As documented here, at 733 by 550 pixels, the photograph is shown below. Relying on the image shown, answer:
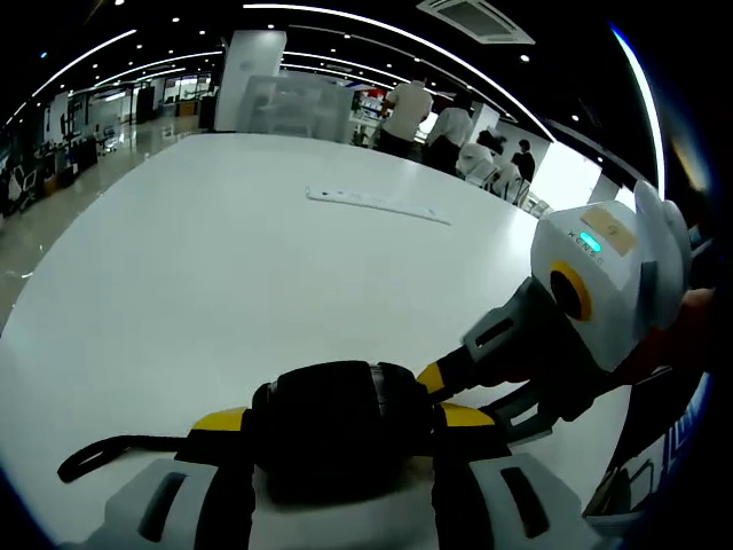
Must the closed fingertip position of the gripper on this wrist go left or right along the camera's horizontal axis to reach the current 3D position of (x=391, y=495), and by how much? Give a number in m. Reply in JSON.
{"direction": "right", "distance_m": 0.022}

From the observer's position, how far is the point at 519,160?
99.83 inches

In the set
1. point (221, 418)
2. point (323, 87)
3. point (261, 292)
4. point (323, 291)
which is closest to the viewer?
point (221, 418)

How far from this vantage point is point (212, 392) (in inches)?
5.28

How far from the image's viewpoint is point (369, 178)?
0.54 m

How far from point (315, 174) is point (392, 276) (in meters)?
0.32

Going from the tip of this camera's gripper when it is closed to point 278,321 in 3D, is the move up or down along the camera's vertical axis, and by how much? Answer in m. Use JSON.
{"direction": "up", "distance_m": 0.033}

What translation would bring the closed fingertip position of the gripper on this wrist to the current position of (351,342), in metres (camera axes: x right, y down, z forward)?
(-0.004, -0.016, 0.082)

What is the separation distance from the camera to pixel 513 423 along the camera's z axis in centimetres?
16.9

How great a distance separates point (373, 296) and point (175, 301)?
0.625 ft

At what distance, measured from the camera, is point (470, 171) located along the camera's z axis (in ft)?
8.41

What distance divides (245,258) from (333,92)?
976 mm

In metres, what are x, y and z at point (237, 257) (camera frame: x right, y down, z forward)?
(-0.118, -0.034, 0.231)

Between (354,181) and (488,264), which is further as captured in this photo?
(354,181)

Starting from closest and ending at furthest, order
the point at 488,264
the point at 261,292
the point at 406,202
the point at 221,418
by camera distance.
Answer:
1. the point at 221,418
2. the point at 261,292
3. the point at 488,264
4. the point at 406,202

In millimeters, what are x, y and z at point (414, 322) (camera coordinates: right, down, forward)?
(61, 32, 232)

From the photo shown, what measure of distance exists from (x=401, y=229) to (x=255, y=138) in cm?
61.2

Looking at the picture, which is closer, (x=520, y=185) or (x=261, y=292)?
(x=261, y=292)

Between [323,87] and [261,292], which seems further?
[323,87]

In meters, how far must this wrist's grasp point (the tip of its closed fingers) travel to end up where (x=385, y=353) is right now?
0.09

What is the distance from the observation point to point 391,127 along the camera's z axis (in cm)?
220.9

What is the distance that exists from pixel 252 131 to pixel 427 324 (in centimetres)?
99.8

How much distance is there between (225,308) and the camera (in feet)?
0.61

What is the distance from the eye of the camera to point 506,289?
1.134ft

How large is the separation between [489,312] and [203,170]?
1.694 feet

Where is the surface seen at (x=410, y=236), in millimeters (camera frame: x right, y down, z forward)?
(92, -84, 365)

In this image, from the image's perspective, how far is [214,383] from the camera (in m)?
0.14
